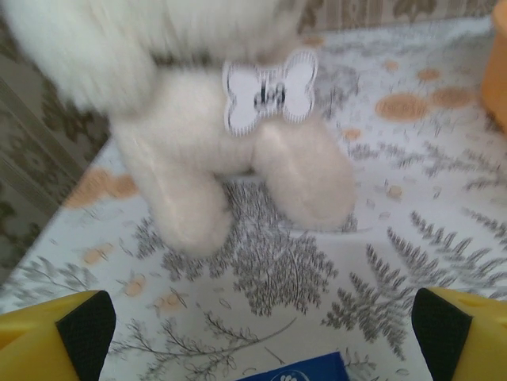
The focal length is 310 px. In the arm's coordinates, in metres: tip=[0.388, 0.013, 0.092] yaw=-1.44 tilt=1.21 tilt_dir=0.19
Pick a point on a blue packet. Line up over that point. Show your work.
Blue packet: at (309, 369)
Where the gripper would land: (288, 369)
Error right in the image ≈ 0.011 m
Error up in the image ≈ -0.007 m
Image right, in the arm's axes = (cos(yaw), sin(yaw)) = (cos(-1.44), sin(-1.44)) = (0.130, -0.991)
Image up, in the arm's axes = (-sin(yaw), cos(yaw)) = (0.991, 0.130)
Move = error right * image right + error up * image up = 0.011 * (0.130, -0.991) + (-0.007) * (0.991, 0.130) = (-0.006, -0.012) m
Goal = tip + move = (0.388, 0.013) + (-0.006, -0.012) = (0.382, 0.001) m
Distance to move = sqrt((-0.006)^2 + (-0.012)^2) = 0.013 m
Lined up before moving (within 0.02 m)? 0.013 < 0.02, so yes
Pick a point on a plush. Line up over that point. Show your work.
Plush: at (238, 143)
Where the gripper would land: (288, 369)
Error right in the image ≈ -0.012 m
Error up in the image ≈ 0.092 m
Image right, in the arm's axes = (cos(yaw), sin(yaw)) = (cos(-1.44), sin(-1.44)) = (0.130, -0.991)
Image up, in the arm's axes = (-sin(yaw), cos(yaw)) = (0.991, 0.130)
Move = error right * image right + error up * image up = -0.012 * (0.130, -0.991) + 0.092 * (0.991, 0.130) = (0.090, 0.024) m
Goal = tip + move = (0.388, 0.013) + (0.090, 0.024) = (0.478, 0.037) m
Distance to move = sqrt(0.090^2 + 0.024^2) = 0.093 m
Lined up before moving (within 0.02 m)? 0.093 >= 0.02, so no
